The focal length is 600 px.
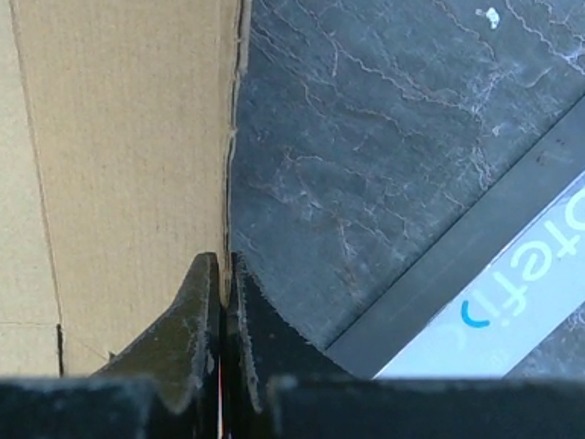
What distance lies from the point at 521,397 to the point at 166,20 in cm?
17.6

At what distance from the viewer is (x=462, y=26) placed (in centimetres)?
23.9

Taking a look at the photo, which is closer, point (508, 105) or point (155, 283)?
point (155, 283)

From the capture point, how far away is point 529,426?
34mm

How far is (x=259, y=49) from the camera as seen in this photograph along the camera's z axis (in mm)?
225

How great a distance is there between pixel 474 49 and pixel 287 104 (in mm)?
78

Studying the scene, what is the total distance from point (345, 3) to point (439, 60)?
0.148 ft

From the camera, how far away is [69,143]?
0.658 ft

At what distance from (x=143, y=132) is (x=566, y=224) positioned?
0.159m

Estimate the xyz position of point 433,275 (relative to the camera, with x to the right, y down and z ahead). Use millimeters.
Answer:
(58, 23, 253)

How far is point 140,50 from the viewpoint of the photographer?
19.0 centimetres

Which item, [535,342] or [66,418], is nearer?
[66,418]

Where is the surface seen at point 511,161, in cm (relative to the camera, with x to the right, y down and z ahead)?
(9.3, -2.5, 26.2)

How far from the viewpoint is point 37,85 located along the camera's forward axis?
0.193 meters

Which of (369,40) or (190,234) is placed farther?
(369,40)

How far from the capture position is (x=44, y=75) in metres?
0.192

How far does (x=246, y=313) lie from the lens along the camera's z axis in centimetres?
10.2

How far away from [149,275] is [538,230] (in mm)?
146

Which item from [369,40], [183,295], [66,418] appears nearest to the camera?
[66,418]

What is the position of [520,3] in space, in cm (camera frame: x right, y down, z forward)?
(9.0, -8.6, 24.1)

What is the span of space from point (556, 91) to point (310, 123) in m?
0.105

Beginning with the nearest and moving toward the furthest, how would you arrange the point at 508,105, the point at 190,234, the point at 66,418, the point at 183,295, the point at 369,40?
the point at 66,418
the point at 183,295
the point at 190,234
the point at 369,40
the point at 508,105

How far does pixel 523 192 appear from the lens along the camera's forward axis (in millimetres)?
245
